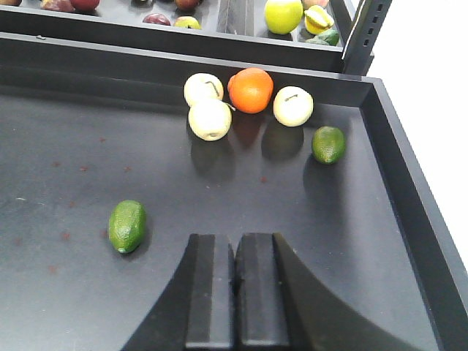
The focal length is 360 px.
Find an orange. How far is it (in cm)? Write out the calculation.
Pixel: (250, 90)
Edge pixels: (228, 90), (273, 90)
Size in pixels = 273 - 228 = 45 px
Physical size: about 9.1 cm
Depth = focal length * physical size / size in pixels = 360 * 9.1 / 45 = 72.8 cm
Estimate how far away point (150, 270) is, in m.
0.507
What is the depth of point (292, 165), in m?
0.685
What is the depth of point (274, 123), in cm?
76.6
